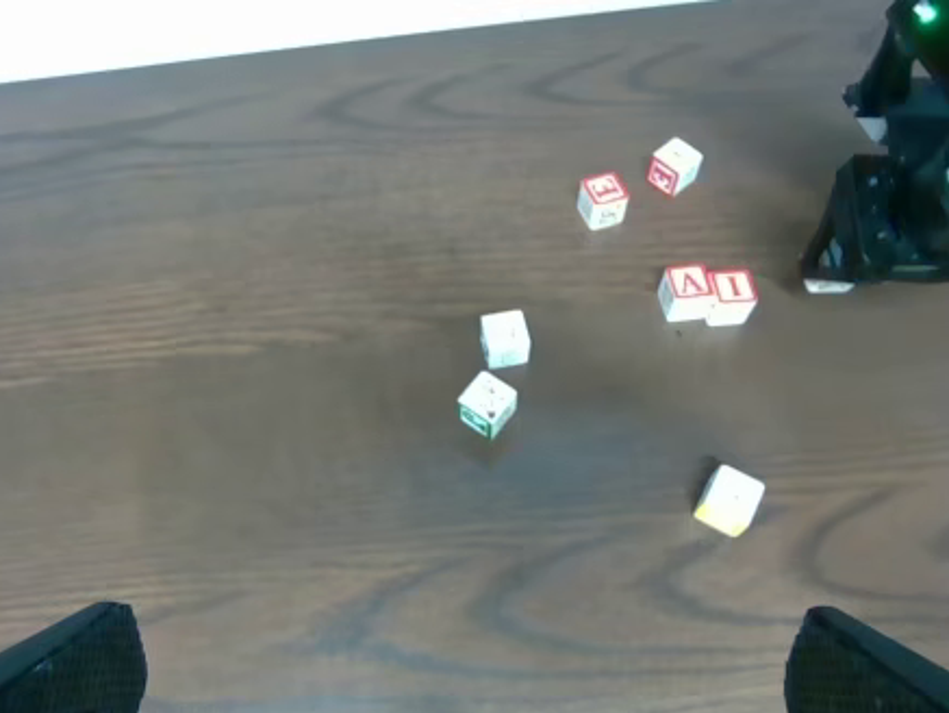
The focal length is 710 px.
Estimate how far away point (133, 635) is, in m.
0.095
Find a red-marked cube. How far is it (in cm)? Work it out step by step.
Location: (737, 292)
Edge pixels: (731, 270), (731, 324)
Apparent size = 324 - 270 = 54 px
Real size: about 4.0 cm
Distance from the camera = focal length * real size / apparent size = 710 * 4.0 / 54 = 52.6 cm
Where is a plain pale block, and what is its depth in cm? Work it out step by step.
Location: (730, 498)
Edge pixels: (715, 529), (742, 474)
Apparent size = sqrt((742 - 715)^2 + (529 - 474)^2) = 61 px
Real size: about 3.9 cm
Distance from the camera = focal length * real size / apparent size = 710 * 3.9 / 61 = 45.4 cm
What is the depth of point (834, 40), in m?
0.691
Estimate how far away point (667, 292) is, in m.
0.531
